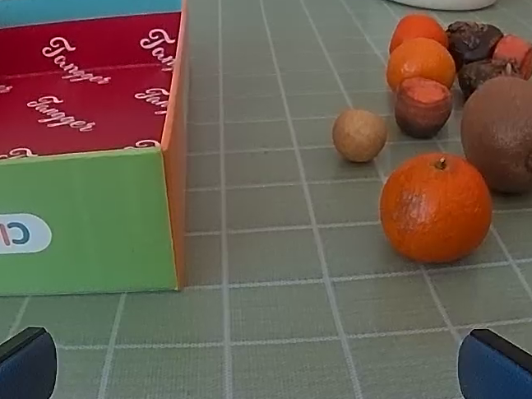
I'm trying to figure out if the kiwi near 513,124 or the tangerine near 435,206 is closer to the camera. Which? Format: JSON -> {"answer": "tangerine"}
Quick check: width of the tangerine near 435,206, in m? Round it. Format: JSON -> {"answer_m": 0.04}
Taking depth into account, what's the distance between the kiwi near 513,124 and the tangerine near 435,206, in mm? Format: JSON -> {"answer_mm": 65}
